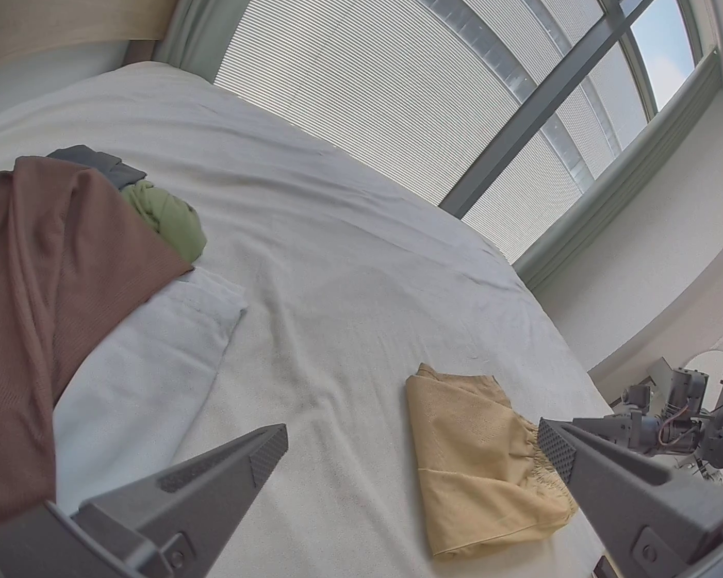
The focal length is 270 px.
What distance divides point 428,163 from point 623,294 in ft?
5.258

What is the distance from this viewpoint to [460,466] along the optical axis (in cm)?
25.5

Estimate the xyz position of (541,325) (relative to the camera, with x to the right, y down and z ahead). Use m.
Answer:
(0.722, 0.147, 0.921)

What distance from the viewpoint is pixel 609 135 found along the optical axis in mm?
1101

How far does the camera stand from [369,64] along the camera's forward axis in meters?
0.949

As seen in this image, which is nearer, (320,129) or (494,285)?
(494,285)

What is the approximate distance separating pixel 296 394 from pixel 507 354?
496 mm

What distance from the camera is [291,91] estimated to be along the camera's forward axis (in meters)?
0.984

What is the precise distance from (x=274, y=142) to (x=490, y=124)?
1.158 m

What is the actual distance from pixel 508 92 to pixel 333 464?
1.658m

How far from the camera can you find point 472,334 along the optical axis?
53.1 cm

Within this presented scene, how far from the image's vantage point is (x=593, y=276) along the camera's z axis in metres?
1.494

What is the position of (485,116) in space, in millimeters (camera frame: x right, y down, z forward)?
(618, -920, 1159)

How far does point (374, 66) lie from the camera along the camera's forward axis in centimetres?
95.6

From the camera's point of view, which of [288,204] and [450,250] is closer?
[288,204]

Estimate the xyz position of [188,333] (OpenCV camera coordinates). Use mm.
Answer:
(-152, 38, 214)

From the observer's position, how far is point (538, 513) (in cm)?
20.3

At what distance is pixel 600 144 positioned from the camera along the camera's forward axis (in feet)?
3.761

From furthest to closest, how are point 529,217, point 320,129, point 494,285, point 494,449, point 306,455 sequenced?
point 529,217 → point 320,129 → point 494,285 → point 494,449 → point 306,455

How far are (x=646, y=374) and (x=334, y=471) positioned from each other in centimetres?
265.8

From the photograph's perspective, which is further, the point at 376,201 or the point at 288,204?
the point at 376,201

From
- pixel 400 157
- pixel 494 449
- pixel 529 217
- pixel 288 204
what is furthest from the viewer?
pixel 529 217

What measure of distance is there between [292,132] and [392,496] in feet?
3.390
